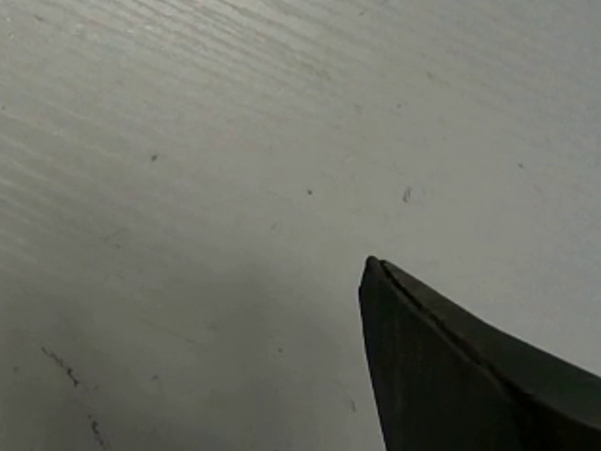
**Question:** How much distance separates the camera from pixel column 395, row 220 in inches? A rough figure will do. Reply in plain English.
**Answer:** The estimated depth of pixel column 395, row 220 from the camera is 9 inches.

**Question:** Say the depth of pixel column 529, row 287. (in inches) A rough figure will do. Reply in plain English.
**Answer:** From where the picture was taken, pixel column 529, row 287 is about 9 inches away.

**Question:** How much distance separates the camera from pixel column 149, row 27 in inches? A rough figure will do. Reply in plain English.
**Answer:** The camera is separated from pixel column 149, row 27 by 8 inches.

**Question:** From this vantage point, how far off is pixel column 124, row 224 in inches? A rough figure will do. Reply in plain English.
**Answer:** The depth of pixel column 124, row 224 is 8 inches.

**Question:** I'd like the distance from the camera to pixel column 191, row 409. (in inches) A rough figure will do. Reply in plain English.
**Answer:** In camera coordinates, pixel column 191, row 409 has a depth of 9 inches.

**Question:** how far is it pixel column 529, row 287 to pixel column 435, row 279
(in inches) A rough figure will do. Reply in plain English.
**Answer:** A straight line from pixel column 529, row 287 to pixel column 435, row 279 would be 1 inch long.

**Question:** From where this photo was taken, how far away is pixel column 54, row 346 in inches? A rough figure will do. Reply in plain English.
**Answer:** In this image, the depth of pixel column 54, row 346 is roughly 8 inches.

